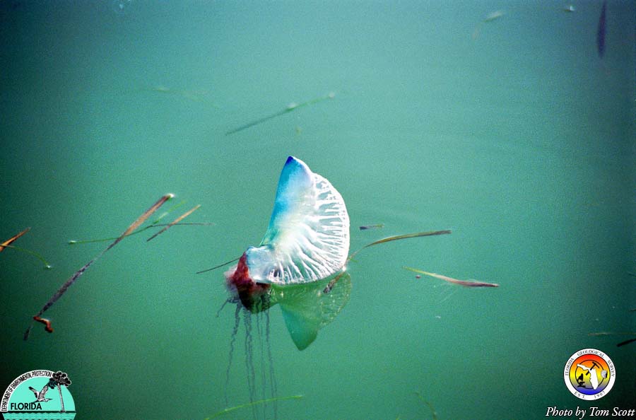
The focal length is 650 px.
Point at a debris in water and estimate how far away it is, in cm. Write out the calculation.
Position in the image: (93, 260)
Edges: (24, 334), (171, 194)
Size in the image = √((171 − 24)² + (334 − 194)²) = 203 px
Physical size ≈ 20.0 cm
Distance = focal length × physical size / size in the image = 650 × 20.0 / 203 = 64.0 cm
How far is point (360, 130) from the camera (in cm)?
65.2
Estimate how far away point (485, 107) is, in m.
0.66
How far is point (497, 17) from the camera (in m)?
0.65
